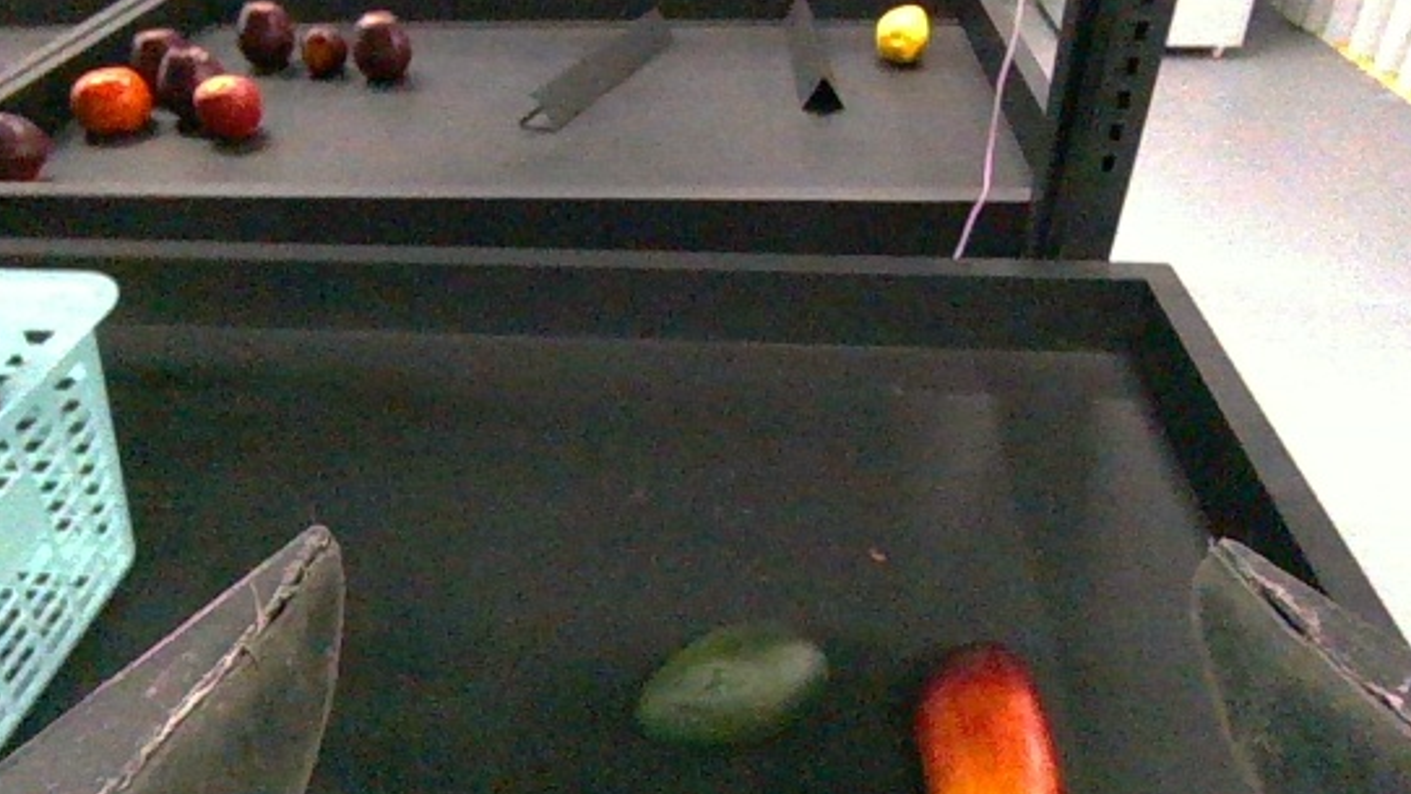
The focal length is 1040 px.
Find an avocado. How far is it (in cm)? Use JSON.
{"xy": [732, 683], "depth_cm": 50.7}
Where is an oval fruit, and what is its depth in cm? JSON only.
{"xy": [993, 761], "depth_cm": 45.8}
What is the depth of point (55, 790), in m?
0.066
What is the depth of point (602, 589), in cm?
61.5
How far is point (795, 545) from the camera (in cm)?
64.3
